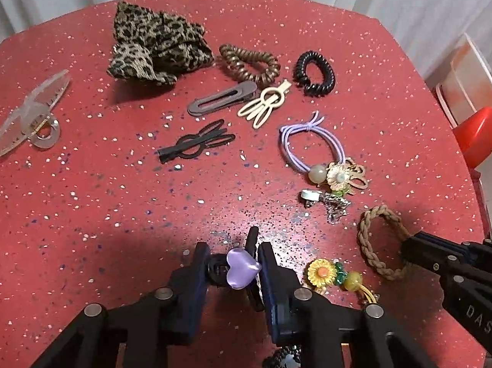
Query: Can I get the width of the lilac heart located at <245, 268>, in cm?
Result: 1.5 cm
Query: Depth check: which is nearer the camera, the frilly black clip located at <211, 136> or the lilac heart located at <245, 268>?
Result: the lilac heart
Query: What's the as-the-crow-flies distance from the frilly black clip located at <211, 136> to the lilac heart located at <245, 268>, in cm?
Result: 9.8 cm
